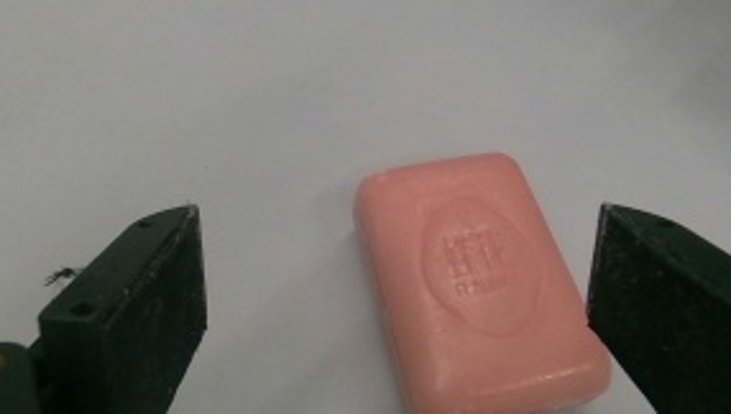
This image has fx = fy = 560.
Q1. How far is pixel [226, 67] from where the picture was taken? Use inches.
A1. approximately 8.7 in

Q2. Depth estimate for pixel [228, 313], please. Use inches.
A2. approximately 6.6 in

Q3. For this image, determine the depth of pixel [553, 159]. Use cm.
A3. approximately 20.8 cm

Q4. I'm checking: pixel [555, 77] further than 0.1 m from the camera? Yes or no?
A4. yes

